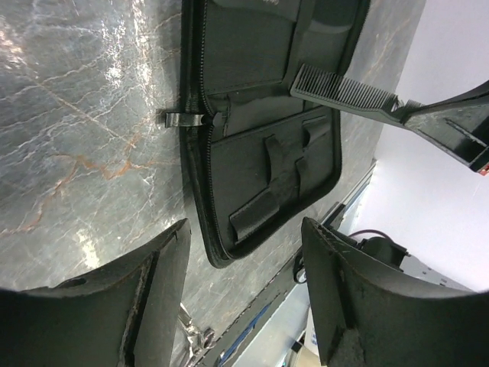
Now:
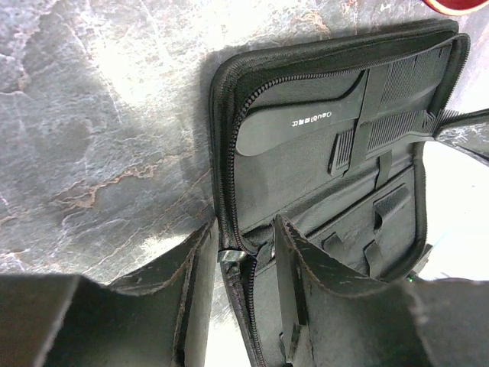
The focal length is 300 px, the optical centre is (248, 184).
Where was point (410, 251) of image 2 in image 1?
[329, 179]
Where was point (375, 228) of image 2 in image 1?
[304, 146]
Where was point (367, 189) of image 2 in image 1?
[297, 108]
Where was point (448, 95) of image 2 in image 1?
[354, 37]
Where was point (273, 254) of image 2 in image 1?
[224, 134]
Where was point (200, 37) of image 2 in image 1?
out of view
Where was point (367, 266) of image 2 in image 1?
[298, 177]
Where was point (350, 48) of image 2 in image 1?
out of view
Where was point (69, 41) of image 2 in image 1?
out of view
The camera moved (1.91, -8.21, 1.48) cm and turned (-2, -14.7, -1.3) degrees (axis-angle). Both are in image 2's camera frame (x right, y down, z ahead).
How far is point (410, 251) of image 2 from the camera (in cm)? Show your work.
Match in image 1: (329, 179)
Lens distortion: small
With the camera's turn undone = (329, 179) rotated by (2, 14.7, 1.3) degrees = (420, 170)
Parallax in y = 170 - 251 = -81 px
Pixels from centre = 170 - 184 = -14 px
Depth = (focal length * move down - pixels from centre * move ahead) / parallax = (300 * (-8.21) - (-14) * 1.48) / (-81) = (-2463 - (-20.72)) / (-81) = -2442.28 / (-81) = 30.2 cm
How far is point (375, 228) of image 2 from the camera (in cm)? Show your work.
Match in image 1: (304, 146)
Lens distortion: small
With the camera's turn undone = (304, 146) rotated by (2, 14.7, 1.3) degrees = (391, 134)
Parallax in y = 134 - 228 = -94 px
Pixels from centre = 134 - 184 = -50 px
Depth = (focal length * move down - pixels from centre * move ahead) / parallax = (300 * (-8.21) - (-50) * 1.48) / (-94) = (-2463 - (-74)) / (-94) = -2389 / (-94) = 25.4 cm
